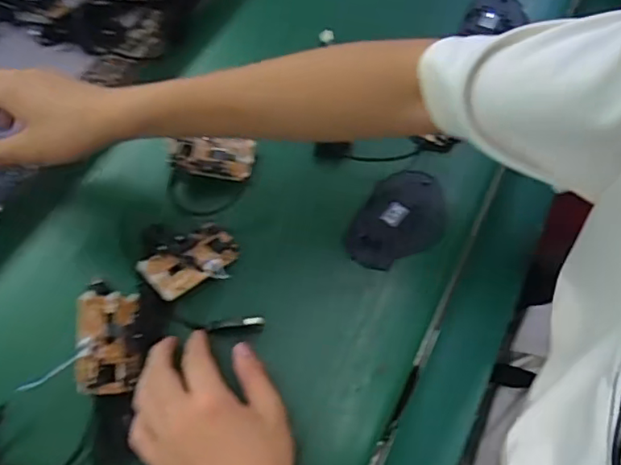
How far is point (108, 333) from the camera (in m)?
0.447
